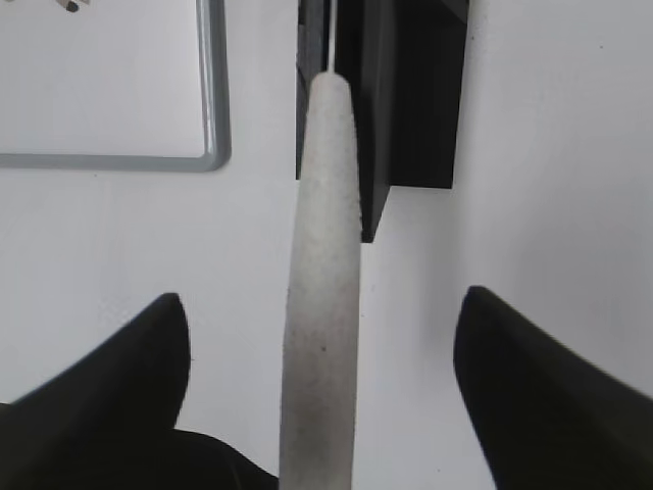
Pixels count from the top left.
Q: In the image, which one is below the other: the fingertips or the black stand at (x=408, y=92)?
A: the fingertips
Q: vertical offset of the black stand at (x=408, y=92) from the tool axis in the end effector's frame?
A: up 0.033 metres
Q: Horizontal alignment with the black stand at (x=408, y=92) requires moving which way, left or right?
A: right
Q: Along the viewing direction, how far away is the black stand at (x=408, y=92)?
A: approximately 0.237 metres
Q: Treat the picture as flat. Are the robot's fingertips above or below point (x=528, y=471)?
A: above
